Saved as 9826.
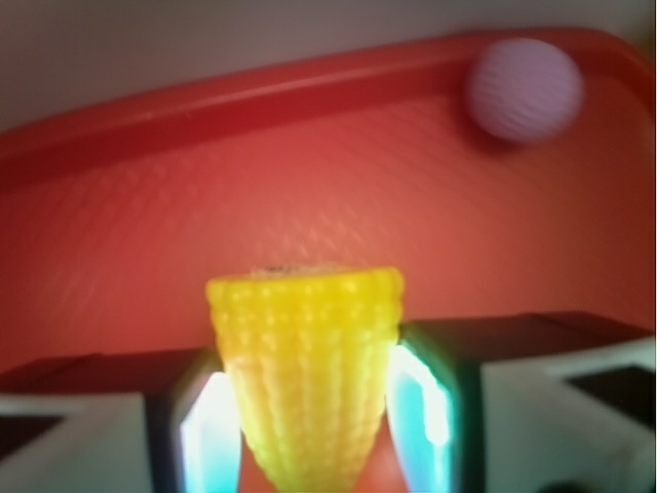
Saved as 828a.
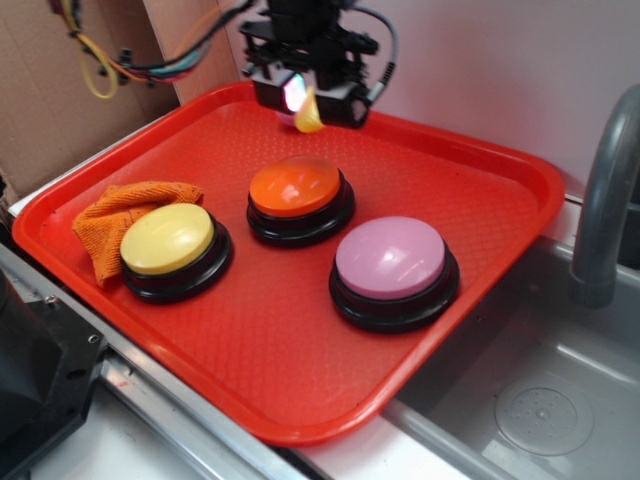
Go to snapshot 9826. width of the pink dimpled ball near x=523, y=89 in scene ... 4.4 centimetres.
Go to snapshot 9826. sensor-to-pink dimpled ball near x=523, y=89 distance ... 12.1 centimetres.
